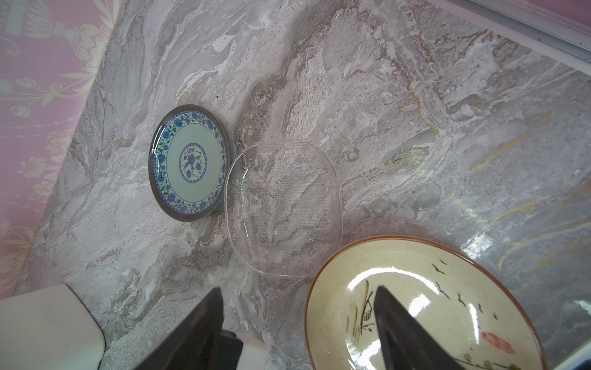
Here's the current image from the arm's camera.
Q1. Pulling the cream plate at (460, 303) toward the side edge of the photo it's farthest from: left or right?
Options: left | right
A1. left

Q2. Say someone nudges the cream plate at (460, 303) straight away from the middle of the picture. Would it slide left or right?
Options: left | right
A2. right

